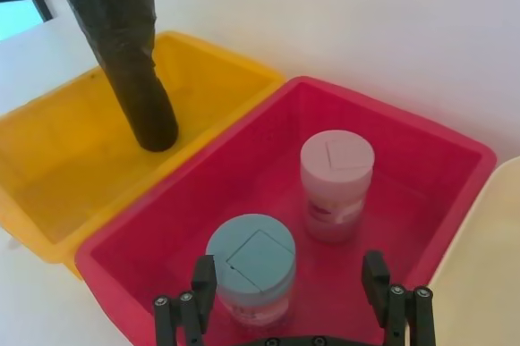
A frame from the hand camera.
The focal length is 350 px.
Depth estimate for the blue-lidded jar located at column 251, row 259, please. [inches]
Approximately 7.5 inches.
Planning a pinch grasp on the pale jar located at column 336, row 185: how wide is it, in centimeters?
I'd say 4.4 centimeters.
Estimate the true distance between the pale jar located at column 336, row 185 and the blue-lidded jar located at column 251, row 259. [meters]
I'd say 0.075 meters.
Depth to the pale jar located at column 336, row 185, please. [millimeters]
It's about 227 millimeters away.
